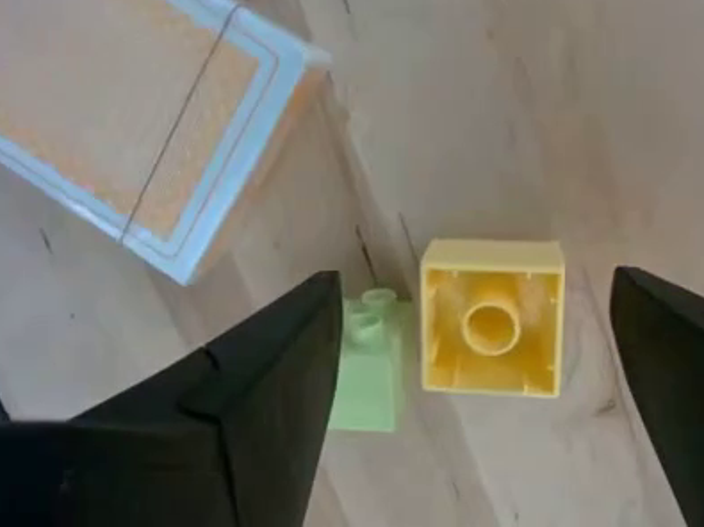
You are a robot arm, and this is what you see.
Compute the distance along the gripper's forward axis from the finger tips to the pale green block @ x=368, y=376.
13 mm
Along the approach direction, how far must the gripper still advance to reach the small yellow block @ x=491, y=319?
18 mm
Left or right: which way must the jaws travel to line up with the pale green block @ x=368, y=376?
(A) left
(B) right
A
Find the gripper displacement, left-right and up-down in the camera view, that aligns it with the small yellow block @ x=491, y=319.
right: 3 mm and down: 15 mm
